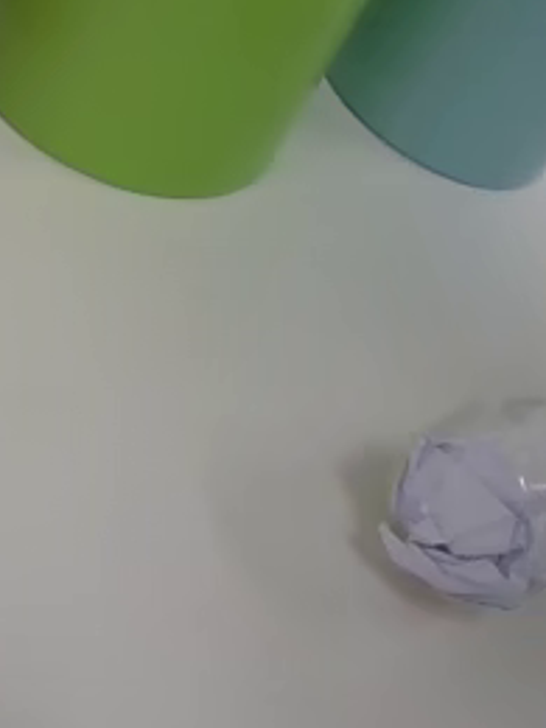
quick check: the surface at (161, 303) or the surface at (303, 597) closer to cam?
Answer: The surface at (303, 597).
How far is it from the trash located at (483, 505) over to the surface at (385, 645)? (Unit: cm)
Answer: 6.1 centimetres.
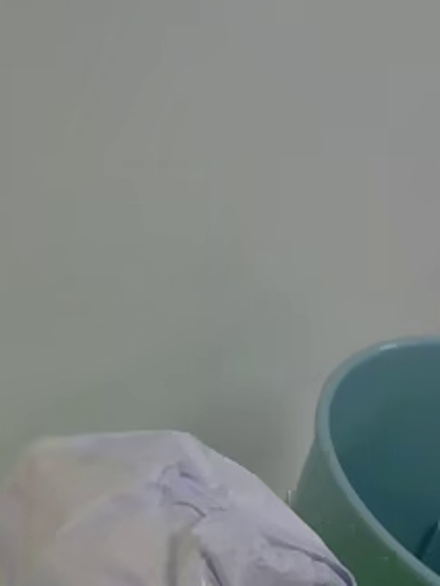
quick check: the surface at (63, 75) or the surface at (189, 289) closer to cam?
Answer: The surface at (63, 75).
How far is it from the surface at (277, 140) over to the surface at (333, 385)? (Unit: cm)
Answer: 12.6 centimetres.
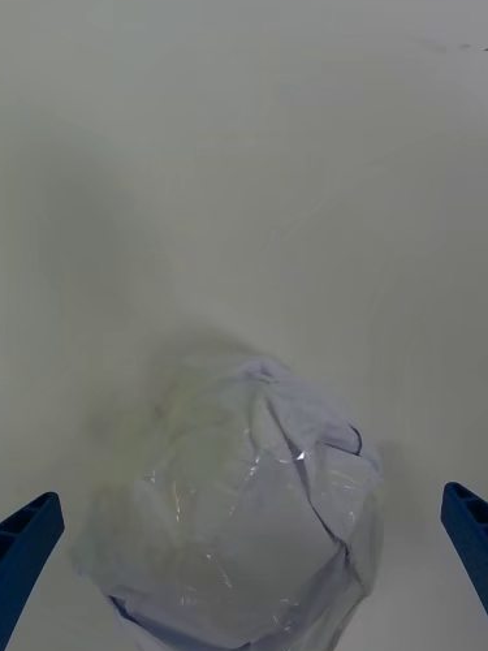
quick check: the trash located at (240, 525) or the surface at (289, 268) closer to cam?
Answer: The trash located at (240, 525).
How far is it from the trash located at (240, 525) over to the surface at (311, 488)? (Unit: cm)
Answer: 1.6 centimetres.
